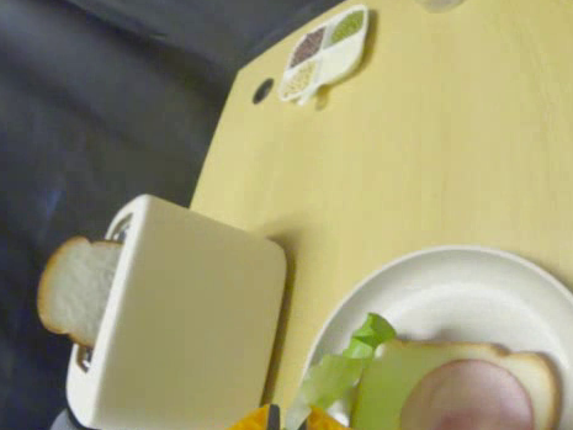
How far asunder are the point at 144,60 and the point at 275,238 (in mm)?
665

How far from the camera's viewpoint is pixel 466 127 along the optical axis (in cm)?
30.2

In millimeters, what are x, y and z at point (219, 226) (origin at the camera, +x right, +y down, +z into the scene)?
(-60, 11, 359)

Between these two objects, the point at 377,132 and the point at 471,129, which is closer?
the point at 471,129

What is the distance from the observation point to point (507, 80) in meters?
0.28

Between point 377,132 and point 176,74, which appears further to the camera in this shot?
point 176,74

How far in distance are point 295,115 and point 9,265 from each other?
0.65 meters

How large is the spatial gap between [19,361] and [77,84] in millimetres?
694

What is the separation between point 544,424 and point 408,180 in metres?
0.24

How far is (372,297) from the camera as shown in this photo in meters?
0.27

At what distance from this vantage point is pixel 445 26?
0.37m

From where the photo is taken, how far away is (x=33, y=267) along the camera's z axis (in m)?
0.71

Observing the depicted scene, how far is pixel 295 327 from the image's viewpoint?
35.9 cm

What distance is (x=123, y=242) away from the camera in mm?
311

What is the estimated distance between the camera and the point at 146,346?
27.9 cm

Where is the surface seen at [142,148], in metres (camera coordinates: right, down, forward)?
(-0.313, -0.172, 0.836)

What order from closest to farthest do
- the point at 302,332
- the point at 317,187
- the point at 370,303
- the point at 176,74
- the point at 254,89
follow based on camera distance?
1. the point at 370,303
2. the point at 302,332
3. the point at 317,187
4. the point at 254,89
5. the point at 176,74

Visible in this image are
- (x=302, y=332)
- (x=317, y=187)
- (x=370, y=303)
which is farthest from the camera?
(x=317, y=187)

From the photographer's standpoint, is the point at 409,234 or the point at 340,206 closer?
the point at 409,234

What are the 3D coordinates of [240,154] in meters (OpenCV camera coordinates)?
(-0.071, -0.109, 0.622)

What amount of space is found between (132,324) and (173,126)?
691 millimetres

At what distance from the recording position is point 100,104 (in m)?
0.79

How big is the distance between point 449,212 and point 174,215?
0.22 meters
